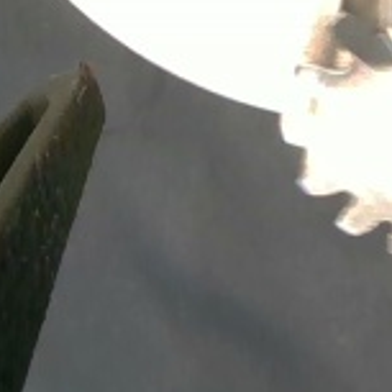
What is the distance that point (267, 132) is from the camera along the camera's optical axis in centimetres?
17.3

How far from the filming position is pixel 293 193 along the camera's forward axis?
0.594 ft

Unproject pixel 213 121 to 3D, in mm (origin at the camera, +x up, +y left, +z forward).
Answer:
(16, -4, 175)

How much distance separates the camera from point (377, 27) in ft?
0.36

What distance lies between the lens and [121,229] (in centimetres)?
19.6

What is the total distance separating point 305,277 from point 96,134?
8.5 cm

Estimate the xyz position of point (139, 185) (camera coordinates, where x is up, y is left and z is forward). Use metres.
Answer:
(0.003, 0.011, 0.188)

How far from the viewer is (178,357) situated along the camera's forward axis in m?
0.22

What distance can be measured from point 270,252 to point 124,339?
1.86 inches

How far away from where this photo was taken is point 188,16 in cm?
15.6

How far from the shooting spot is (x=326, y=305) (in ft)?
0.65

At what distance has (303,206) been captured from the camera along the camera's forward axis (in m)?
0.18

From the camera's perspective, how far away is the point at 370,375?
208mm

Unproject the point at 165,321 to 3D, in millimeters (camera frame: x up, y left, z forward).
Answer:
(-30, 6, 210)

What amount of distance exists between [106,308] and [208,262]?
0.099 ft
